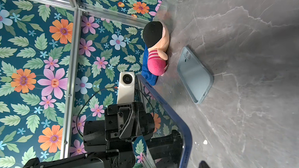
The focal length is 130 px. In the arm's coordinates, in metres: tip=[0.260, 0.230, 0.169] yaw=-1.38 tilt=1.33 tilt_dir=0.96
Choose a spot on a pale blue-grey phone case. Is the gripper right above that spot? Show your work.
Pale blue-grey phone case: pixel (194, 74)
Where the gripper would land: (293, 154)
Gap right in the picture ≈ -0.157 m
Gap up in the picture ≈ 0.158 m
Picture right, in the arm's axes = (cos(yaw), sin(yaw)) = (cos(-1.38), sin(-1.38)) = (0.190, -0.982)
Picture up, in the arm's axes = (-sin(yaw), cos(yaw)) = (0.982, 0.190)
Move = gap right × picture right + gap up × picture up = -0.157 × (0.190, -0.982) + 0.158 × (0.982, 0.190) = (0.125, 0.184) m
Goal = tip + move = (0.260, 0.230) + (0.125, 0.184) = (0.385, 0.414) m
Length of the move = √(0.125² + 0.184²) = 0.222 m
Lined up (within 0.02 m)? 0.222 ≥ 0.02, so no
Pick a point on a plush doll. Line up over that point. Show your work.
Plush doll: pixel (157, 48)
Where the gripper would land: (293, 154)
Gap right in the picture ≈ -0.286 m
Gap up in the picture ≈ 0.302 m
Picture right, in the arm's axes = (cos(yaw), sin(yaw)) = (cos(-1.38), sin(-1.38)) = (0.190, -0.982)
Picture up, in the arm's axes = (-sin(yaw), cos(yaw)) = (0.982, 0.190)
Move = gap right × picture right + gap up × picture up = -0.286 × (0.190, -0.982) + 0.302 × (0.982, 0.190) = (0.242, 0.338) m
Goal = tip + move = (0.260, 0.230) + (0.242, 0.338) = (0.502, 0.568) m
Length of the move = √(0.242² + 0.338²) = 0.416 m
Already lined up (within 0.02 m)? 0.416 ≥ 0.02, so no
